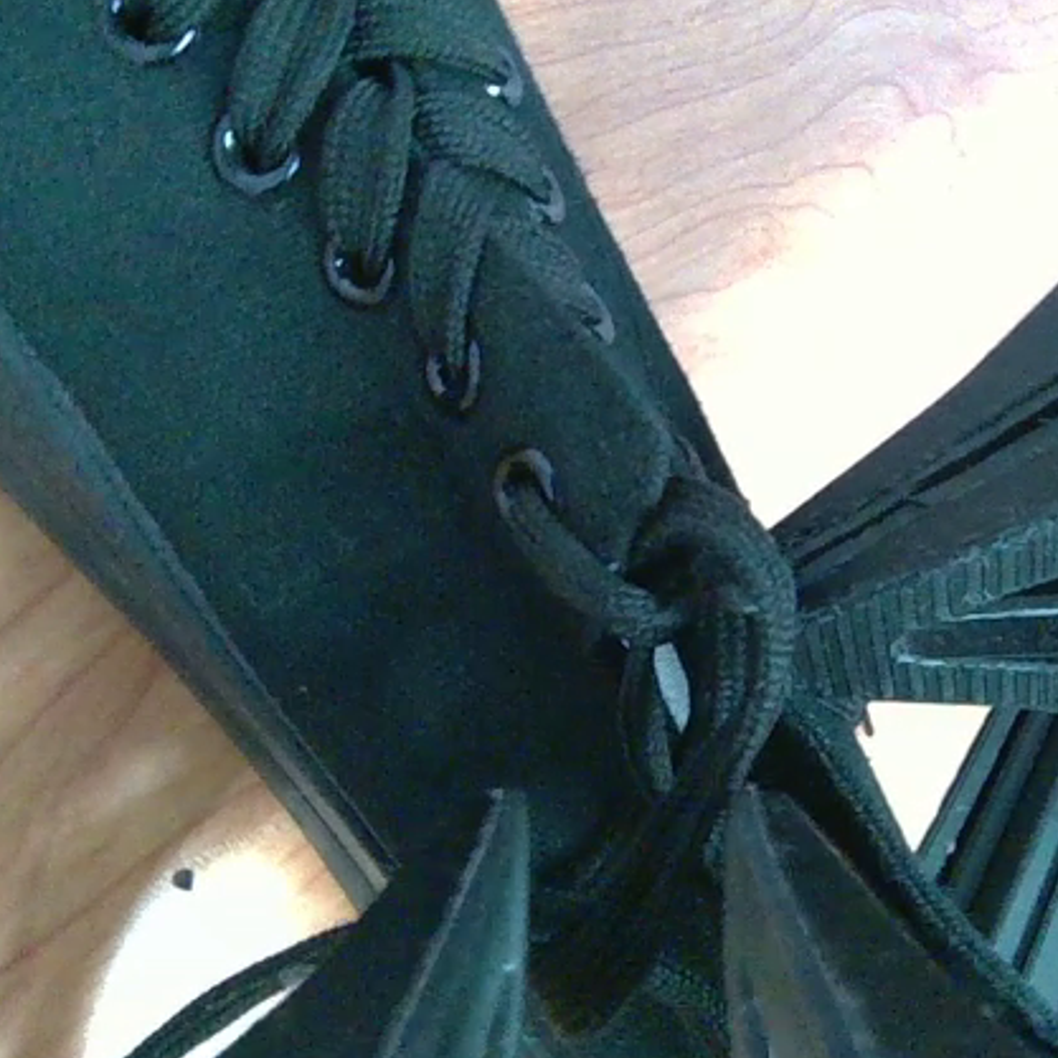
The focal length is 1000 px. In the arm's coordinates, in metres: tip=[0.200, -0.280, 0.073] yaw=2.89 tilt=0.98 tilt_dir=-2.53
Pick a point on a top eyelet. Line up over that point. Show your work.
Top eyelet: at (138, 49)
Going straight down, the gripper lands at: (630, 854)
Gap right in the image ≈ -0.046 m
Gap up in the image ≈ 0.080 m
Image right, in the arm's axes = (cos(yaw), sin(yaw)) = (cos(2.89), sin(2.89)) = (-0.969, 0.249)
Image up, in the arm's axes = (-sin(yaw), cos(yaw)) = (-0.249, -0.969)
Move = gap right × image right + gap up × image up = -0.046 × (-0.969, 0.249) + 0.080 × (-0.249, -0.969) = (0.025, -0.089) m
Target = tip + move = (0.200, -0.280) + (0.025, -0.089) = (0.225, -0.369) m
Length of the move = √(0.025² + (-0.089)²) = 0.092 m
Already lined up (within 0.02 m)? 0.092 ≥ 0.02, so no
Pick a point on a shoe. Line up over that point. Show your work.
Shoe: at (206, 206)
Going straight down, the gripper lands at: (630, 854)
Gap right in the image ≈ -0.037 m
Gap up in the image ≈ 0.066 m
Image right, in the arm's axes = (cos(yaw), sin(yaw)) = (cos(2.89), sin(2.89)) = (-0.969, 0.249)
Image up, in the arm's axes = (-sin(yaw), cos(yaw)) = (-0.249, -0.969)
Move = gap right × image right + gap up × image up = -0.037 × (-0.969, 0.249) + 0.066 × (-0.249, -0.969) = (0.019, -0.073) m
Target = tip + move = (0.200, -0.280) + (0.019, -0.073) = (0.219, -0.353) m
Length of the move = √(0.019² + (-0.073)²) = 0.075 m
Already lined up (within 0.02 m)? 0.075 ≥ 0.02, so no
